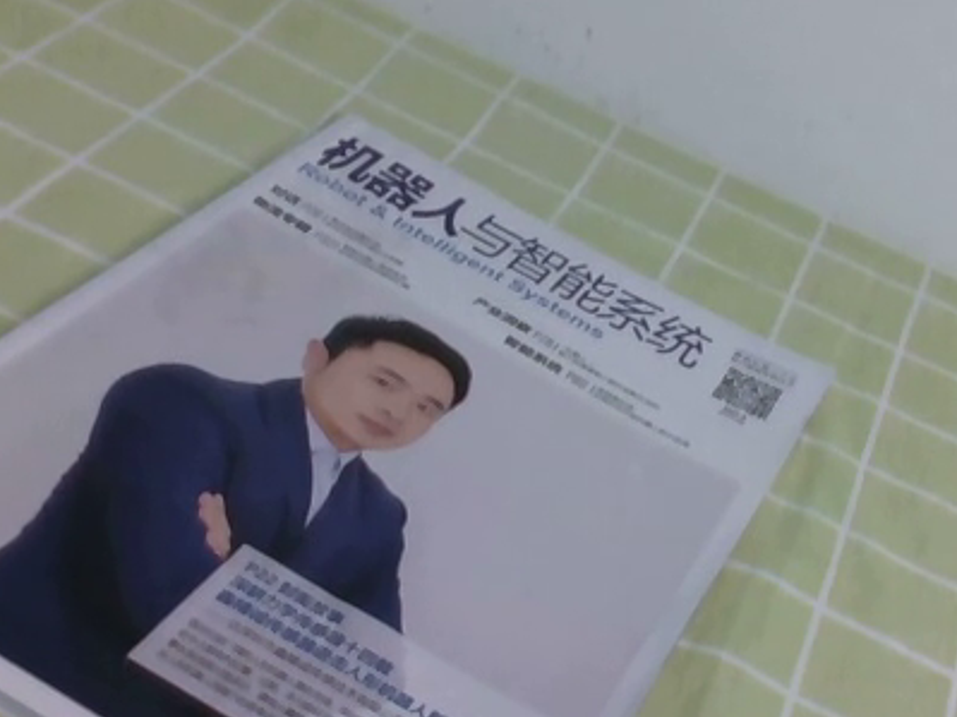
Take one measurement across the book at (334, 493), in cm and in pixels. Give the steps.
Real size ≈ 21.6 cm
Edge pixels: (36, 317), (653, 681)
Size in the image = √((653 - 36)² + (681 - 317)²) = 716 px
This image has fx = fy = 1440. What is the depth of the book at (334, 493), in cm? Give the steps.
Depth = focal length × real size / size in the image = 1440 × 21.6 / 716 = 43.4 cm
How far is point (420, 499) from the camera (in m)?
0.435
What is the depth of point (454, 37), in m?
0.633
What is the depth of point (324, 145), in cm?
54.9
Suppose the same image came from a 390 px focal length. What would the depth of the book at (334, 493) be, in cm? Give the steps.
Depth = focal length × real size / size in the image = 390 × 21.6 / 716 = 11.8 cm
